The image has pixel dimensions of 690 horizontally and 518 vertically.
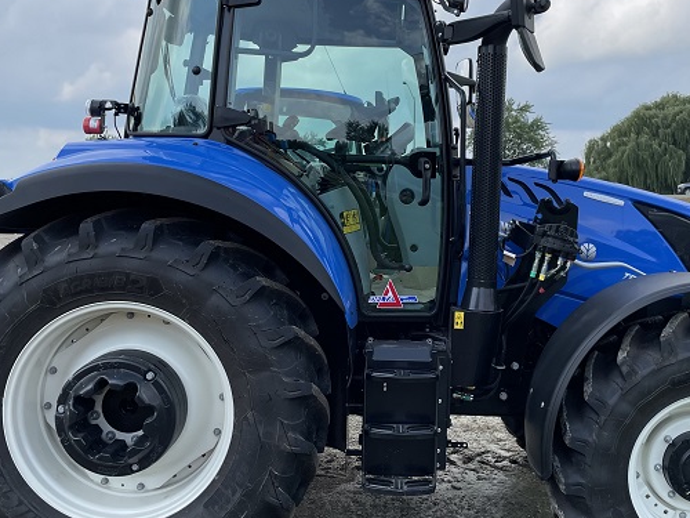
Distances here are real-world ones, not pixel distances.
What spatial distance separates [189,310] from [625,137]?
52.6m

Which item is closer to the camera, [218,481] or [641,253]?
[218,481]

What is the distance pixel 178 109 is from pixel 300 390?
4.27 ft

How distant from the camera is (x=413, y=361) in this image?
9.44 feet

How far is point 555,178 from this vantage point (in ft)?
9.58

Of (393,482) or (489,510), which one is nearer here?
(393,482)

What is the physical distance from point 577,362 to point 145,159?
5.77 ft

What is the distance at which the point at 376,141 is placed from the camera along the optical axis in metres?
3.11

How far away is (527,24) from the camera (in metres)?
2.75

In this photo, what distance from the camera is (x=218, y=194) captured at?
268 cm

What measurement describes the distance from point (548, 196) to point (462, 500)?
1556 mm

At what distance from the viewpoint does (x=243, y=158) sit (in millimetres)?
2968

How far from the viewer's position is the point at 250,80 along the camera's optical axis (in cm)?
308

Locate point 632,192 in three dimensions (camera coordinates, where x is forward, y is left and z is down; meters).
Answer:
(3.45, -1.38, -0.32)

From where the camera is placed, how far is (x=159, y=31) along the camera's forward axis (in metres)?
3.28

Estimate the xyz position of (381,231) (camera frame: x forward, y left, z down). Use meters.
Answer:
(3.19, -0.16, -0.12)

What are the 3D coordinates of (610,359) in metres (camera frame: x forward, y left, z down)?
(2.80, -1.02, 0.39)

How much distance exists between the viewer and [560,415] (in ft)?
9.30

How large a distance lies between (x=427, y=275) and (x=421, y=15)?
1.09 metres

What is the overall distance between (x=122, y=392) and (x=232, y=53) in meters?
1.40

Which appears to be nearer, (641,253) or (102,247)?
(102,247)
